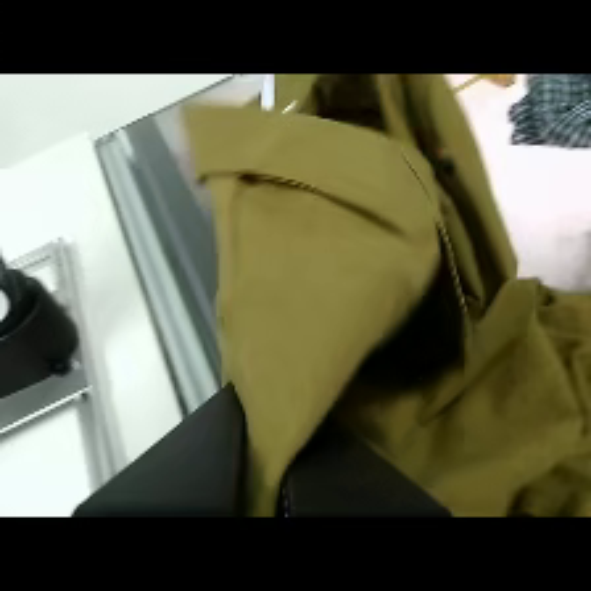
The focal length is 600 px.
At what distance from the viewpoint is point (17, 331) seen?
606 millimetres

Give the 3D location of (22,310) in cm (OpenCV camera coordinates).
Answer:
(-23.9, -1.9, 61.7)

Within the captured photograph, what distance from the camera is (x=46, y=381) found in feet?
2.142

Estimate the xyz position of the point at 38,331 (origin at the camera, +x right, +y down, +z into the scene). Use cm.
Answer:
(-22.5, 0.3, 62.3)

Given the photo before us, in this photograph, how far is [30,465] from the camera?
23.24 inches

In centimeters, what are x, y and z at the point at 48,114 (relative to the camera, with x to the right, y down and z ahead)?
(-34.3, -35.4, 100.3)

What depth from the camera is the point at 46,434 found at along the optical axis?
0.614 meters

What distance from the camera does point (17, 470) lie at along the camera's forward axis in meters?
0.590

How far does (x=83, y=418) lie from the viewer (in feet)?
2.016

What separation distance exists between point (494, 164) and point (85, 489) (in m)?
0.562

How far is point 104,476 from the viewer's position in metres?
0.556

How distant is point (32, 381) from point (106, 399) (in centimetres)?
9.0

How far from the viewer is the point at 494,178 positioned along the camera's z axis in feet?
2.226

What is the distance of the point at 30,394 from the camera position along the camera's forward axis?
644mm
